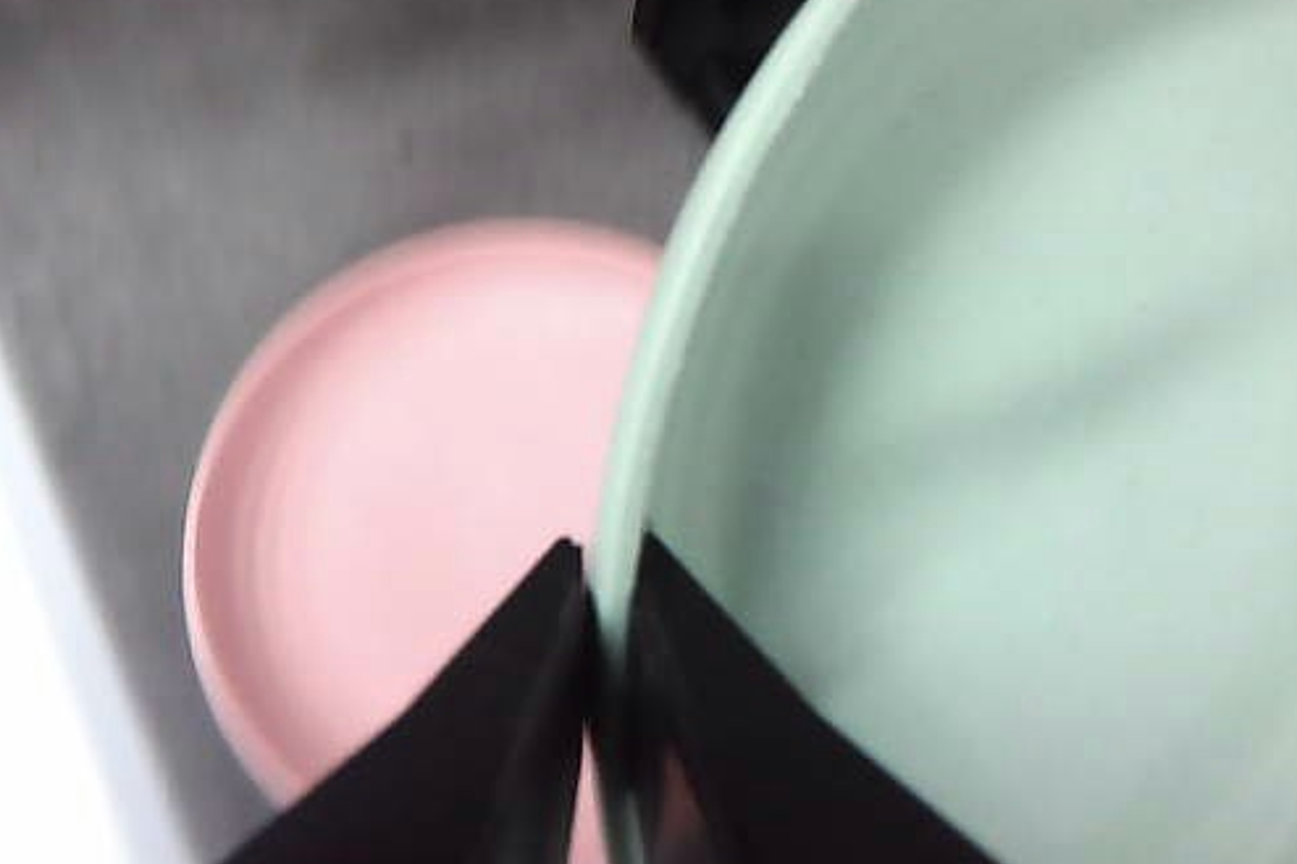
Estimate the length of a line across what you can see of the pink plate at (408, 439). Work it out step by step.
Actual span ≈ 20.2 cm
Edge pixels: (194, 649), (643, 241)
Apparent span = √((643 − 194)² + (649 − 241)²) = 607 px
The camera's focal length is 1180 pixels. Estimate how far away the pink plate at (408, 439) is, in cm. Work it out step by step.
Depth = focal length × actual span / apparent span = 1180 × 20.2 / 607 = 39.3 cm
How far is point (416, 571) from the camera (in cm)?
37.7
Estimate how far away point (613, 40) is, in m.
0.479
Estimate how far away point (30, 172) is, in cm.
43.4
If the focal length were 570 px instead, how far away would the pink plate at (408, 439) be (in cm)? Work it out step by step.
Depth = focal length × actual span / apparent span = 570 × 20.2 / 607 = 19.0 cm
